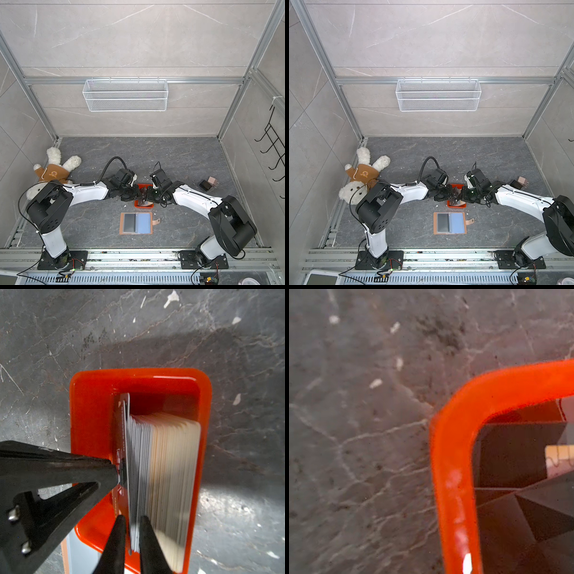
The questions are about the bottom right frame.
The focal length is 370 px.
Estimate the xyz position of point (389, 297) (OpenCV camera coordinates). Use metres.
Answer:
(-0.007, -0.026, 0.090)

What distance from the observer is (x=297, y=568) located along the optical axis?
0.094 meters

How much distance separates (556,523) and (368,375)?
50 millimetres

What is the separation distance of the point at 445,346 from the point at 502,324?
0.051 feet

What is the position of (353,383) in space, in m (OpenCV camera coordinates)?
(-0.014, -0.009, 0.091)

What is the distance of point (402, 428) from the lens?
0.095m

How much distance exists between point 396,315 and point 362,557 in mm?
51

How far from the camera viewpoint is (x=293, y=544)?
0.304 ft

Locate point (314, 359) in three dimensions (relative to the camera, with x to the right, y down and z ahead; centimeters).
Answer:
(-2.0, -1.3, 8.9)

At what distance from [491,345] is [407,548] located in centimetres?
5.1

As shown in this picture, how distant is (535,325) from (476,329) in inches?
0.66

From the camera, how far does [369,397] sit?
92 mm

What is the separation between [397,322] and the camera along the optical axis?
0.091 metres

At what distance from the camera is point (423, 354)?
9.3cm

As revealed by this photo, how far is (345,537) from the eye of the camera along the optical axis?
0.095 m

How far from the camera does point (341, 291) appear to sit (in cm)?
8.8

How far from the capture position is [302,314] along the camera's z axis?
87 millimetres
